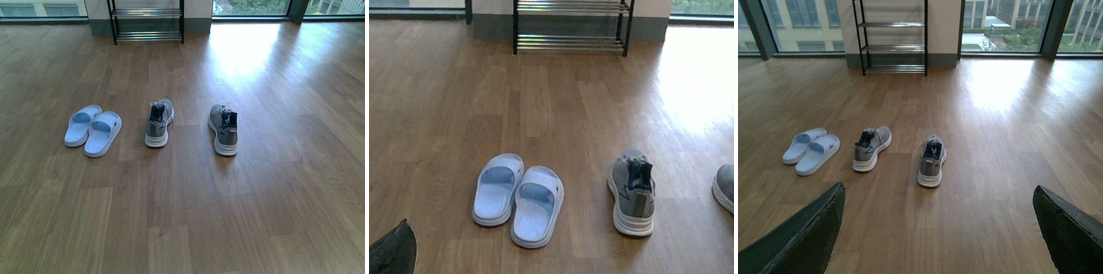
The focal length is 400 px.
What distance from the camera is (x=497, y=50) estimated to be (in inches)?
70.41

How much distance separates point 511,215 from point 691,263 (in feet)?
1.205

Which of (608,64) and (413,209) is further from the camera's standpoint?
(608,64)

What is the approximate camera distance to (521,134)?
1137mm

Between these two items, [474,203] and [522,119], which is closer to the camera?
[474,203]

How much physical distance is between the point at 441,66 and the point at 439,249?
0.994 metres

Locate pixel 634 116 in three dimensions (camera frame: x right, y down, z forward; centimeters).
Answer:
(26.2, -6.3, 126.4)

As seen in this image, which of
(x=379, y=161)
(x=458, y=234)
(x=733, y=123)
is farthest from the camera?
(x=733, y=123)

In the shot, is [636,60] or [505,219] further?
[636,60]

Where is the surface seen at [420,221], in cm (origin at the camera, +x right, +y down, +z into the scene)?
(-27.3, 17.7, 80.8)

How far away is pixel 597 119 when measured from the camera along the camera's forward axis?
1.234m

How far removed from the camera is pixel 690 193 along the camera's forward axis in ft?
3.057

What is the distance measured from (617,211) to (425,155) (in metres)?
0.514

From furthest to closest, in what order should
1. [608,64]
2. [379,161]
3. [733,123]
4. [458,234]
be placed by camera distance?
1. [608,64]
2. [733,123]
3. [379,161]
4. [458,234]

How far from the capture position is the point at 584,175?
979 millimetres

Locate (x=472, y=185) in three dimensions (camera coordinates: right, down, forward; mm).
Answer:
(-184, 113, 922)

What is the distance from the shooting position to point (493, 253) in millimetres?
746

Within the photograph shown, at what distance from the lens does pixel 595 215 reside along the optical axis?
33.64 inches

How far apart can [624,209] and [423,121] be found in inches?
26.60

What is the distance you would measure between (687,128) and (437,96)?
81.3 cm

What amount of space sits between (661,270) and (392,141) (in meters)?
0.767

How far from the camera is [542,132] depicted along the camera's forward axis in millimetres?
1153

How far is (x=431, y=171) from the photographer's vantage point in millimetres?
963
